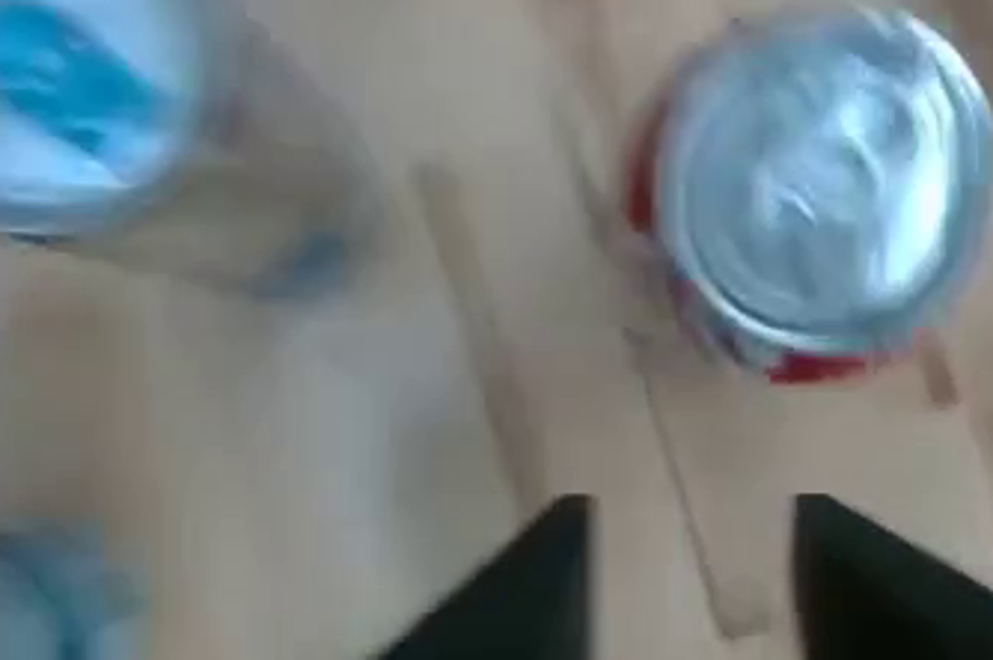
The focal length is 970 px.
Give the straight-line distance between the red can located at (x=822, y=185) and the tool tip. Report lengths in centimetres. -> 7.1 centimetres
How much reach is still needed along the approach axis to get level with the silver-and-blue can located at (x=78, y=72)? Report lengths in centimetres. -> 5.1 centimetres
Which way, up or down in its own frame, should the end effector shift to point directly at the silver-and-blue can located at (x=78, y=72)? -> Up
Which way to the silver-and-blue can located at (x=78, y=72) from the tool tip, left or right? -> Left
